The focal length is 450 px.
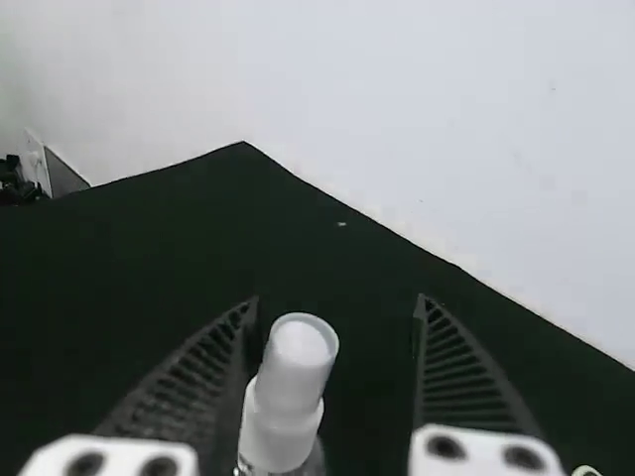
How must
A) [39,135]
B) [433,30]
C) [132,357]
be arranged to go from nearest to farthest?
[132,357] < [433,30] < [39,135]

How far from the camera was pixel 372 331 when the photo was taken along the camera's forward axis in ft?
1.06

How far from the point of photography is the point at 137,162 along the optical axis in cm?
81.5

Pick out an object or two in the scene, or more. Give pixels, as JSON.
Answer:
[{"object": "capped bottle", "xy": [287, 386]}]

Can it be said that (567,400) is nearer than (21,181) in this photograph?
Yes

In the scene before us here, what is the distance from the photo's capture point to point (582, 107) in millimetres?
314

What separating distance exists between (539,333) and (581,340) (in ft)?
0.12

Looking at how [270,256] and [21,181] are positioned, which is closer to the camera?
[270,256]

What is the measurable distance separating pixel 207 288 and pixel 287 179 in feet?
0.59

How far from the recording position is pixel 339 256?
385 mm

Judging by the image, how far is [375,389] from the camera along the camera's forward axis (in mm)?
282

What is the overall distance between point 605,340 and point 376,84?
28.5 cm

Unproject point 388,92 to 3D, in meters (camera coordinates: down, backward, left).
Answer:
(-0.126, -0.410, -0.070)

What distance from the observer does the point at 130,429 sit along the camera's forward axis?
0.270 ft

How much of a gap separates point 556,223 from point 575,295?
0.06 meters

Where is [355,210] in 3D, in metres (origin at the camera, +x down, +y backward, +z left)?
(-0.020, -0.444, -0.044)

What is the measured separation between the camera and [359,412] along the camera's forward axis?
265 mm

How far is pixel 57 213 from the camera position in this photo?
361 millimetres
